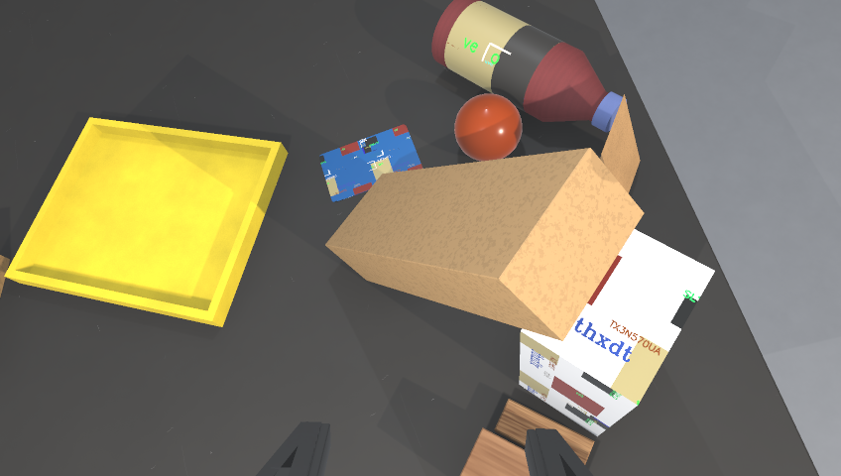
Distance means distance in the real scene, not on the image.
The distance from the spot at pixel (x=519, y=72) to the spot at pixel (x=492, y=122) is 51 mm.
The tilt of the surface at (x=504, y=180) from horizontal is 46 degrees.
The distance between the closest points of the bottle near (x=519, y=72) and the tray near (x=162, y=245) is 160 mm.
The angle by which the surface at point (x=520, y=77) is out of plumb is 39 degrees.
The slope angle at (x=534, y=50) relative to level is 6 degrees.
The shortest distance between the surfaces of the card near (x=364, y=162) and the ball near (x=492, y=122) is 40 mm.
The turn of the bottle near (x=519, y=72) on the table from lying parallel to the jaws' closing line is 39 degrees.
